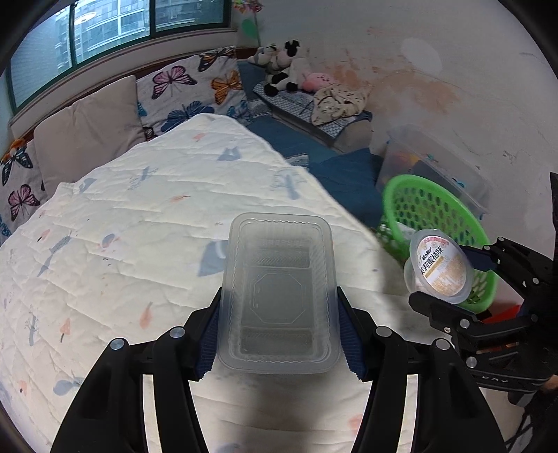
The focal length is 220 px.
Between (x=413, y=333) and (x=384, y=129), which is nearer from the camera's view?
(x=413, y=333)

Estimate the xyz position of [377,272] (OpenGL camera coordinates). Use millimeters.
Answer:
(105, -38, -209)

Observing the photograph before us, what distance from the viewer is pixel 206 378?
14.1 cm

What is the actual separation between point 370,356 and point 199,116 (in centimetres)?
50.3

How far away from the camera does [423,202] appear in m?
0.362

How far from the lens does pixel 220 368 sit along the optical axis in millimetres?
148

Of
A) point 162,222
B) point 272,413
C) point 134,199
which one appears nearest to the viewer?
point 272,413

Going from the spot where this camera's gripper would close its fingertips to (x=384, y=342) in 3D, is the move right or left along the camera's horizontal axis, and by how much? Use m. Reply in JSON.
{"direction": "right", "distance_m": 0.040}

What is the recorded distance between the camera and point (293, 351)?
10.3 cm

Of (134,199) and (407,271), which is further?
(134,199)

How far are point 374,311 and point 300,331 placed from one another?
112 millimetres

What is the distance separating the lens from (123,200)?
0.833 feet

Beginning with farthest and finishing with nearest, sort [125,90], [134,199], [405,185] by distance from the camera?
[125,90] → [405,185] → [134,199]

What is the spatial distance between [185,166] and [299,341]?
0.991 feet

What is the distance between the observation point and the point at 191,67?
706 mm

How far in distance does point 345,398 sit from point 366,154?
3.397ft

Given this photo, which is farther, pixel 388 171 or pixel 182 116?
pixel 182 116

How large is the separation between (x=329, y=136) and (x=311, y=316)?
932 mm

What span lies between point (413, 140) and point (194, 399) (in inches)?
41.44

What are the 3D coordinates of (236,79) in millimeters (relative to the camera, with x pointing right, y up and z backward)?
(-218, 829, -894)

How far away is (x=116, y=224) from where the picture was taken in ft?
0.746

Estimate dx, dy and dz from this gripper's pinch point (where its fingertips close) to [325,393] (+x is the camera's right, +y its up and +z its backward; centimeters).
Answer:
(3.9, -9.4, -0.9)

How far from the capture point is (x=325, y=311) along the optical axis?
114mm

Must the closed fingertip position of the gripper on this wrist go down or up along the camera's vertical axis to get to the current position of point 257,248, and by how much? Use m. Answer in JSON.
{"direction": "up", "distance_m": 0.027}

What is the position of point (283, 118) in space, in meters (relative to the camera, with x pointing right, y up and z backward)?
(0.028, 0.664, -1.079)

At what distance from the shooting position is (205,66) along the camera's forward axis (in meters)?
0.739

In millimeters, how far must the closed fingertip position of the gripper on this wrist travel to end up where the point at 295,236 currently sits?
38
